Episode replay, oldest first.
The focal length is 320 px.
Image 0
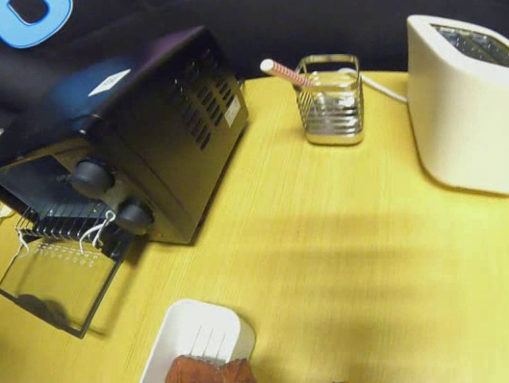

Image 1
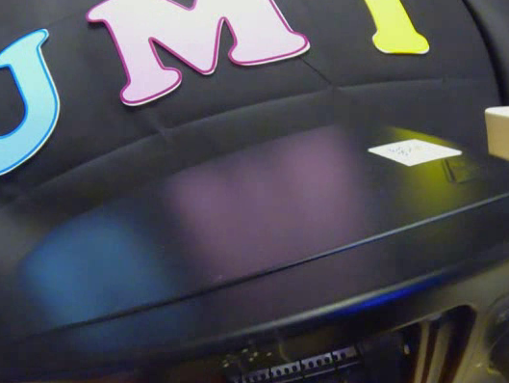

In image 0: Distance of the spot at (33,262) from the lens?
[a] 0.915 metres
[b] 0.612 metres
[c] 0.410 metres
[c]
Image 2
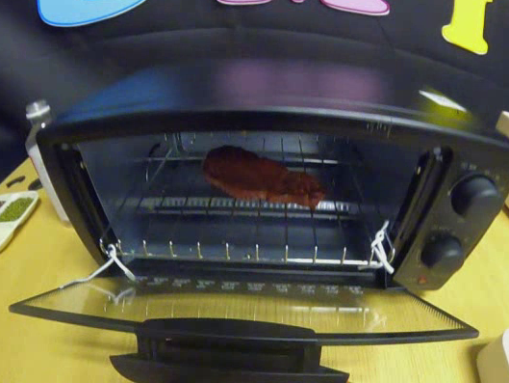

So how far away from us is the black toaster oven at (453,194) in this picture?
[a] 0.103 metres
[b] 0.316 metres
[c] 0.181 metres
[c]
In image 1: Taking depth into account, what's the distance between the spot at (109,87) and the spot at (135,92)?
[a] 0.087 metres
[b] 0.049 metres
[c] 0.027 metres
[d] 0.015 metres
[b]
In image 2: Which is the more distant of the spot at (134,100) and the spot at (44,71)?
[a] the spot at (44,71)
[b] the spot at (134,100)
[a]
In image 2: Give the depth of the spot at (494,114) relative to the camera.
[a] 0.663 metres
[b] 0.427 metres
[a]
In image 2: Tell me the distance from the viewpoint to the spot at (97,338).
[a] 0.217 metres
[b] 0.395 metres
[a]
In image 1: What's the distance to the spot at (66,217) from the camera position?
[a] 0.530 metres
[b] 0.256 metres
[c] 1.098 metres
[a]
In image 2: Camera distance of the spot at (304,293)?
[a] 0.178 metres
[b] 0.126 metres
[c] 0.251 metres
[c]
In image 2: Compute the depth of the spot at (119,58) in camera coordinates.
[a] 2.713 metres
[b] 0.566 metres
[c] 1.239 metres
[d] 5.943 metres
[b]
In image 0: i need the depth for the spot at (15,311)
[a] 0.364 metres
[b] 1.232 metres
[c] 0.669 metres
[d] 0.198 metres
[a]
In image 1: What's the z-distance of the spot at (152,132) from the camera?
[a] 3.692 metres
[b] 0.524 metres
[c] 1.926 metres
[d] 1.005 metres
[b]
